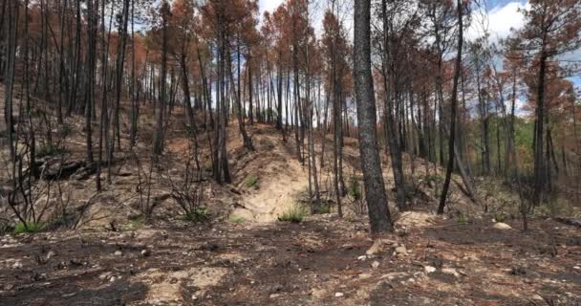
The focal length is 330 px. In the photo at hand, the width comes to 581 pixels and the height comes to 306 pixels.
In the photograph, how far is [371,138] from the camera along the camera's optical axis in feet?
15.2

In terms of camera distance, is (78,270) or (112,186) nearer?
(78,270)

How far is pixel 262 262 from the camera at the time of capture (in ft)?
12.0

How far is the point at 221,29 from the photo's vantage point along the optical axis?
14.1 metres

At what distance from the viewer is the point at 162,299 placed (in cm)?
262

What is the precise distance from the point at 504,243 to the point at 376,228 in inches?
70.1

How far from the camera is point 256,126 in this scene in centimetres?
2312

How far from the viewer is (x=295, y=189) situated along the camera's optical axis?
14.8 metres

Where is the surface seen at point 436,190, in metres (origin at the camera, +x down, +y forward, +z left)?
(1.60, 14.22, -6.19)

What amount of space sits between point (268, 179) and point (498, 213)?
9.39 metres

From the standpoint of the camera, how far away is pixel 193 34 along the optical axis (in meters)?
16.5

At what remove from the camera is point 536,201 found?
496 inches

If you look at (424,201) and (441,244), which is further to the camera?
(424,201)

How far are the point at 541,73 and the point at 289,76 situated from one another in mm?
12820

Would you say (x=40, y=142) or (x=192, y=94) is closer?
(x=40, y=142)

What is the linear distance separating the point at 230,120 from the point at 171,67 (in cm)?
858

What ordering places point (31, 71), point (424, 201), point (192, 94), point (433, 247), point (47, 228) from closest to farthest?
point (433, 247)
point (47, 228)
point (424, 201)
point (31, 71)
point (192, 94)

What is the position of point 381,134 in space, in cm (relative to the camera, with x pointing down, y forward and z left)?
(-166, 2983, -814)

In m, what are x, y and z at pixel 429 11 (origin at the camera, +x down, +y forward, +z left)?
(-4.30, 10.20, -4.24)

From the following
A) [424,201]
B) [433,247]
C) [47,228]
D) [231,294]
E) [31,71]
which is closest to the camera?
[231,294]

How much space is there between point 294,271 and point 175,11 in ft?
49.4

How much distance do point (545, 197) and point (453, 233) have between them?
11.1 meters

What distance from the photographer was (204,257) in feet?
12.3
